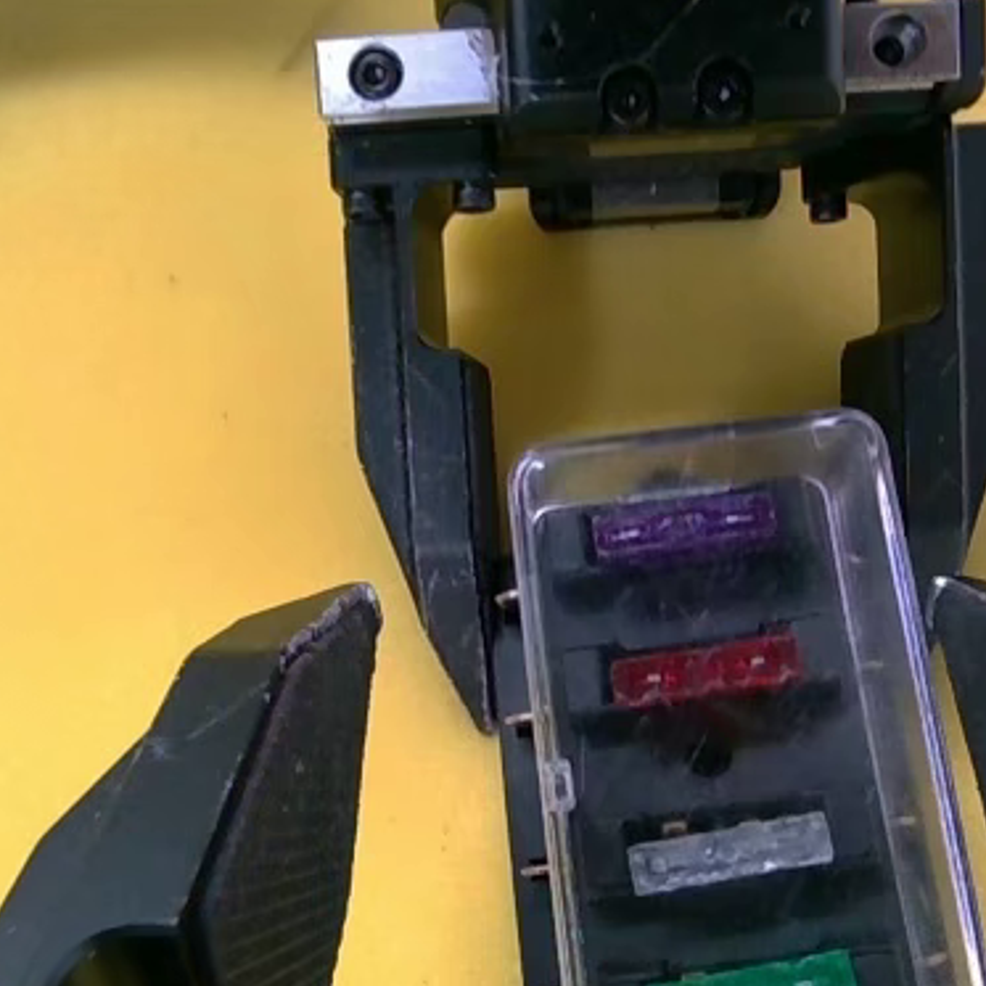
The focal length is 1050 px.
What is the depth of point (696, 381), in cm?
15.7
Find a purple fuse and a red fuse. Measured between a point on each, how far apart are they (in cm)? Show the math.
Purple fuse: at (728, 522), depth ~ 11.9 cm
Red fuse: at (762, 662), depth ~ 11.5 cm
Difference across the image ~ 1.6 cm
Depth difference = 11.9 - 11.5 = 0.4 cm
Distance = sqrt(difference across the image**2 + depth difference**2) = sqrt(1.6**2 + 0.4**2) = 1.6 cm
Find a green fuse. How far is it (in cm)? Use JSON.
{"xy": [815, 984], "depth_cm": 10.5}
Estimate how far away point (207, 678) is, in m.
0.077
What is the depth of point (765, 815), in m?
0.111
